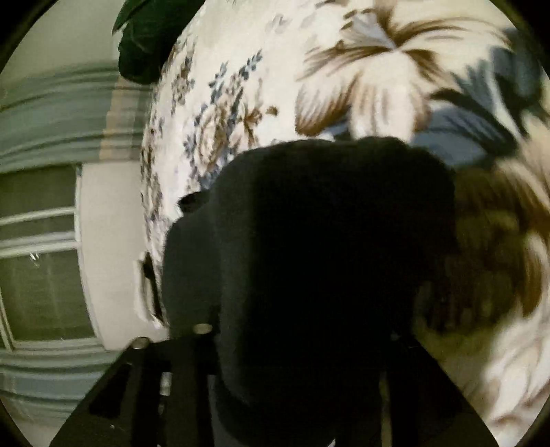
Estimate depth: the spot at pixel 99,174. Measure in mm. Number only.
916
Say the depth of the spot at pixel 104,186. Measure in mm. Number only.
947
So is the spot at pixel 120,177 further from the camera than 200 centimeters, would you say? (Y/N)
N
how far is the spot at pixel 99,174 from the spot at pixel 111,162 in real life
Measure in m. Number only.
0.111
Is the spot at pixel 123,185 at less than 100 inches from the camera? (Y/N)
Y
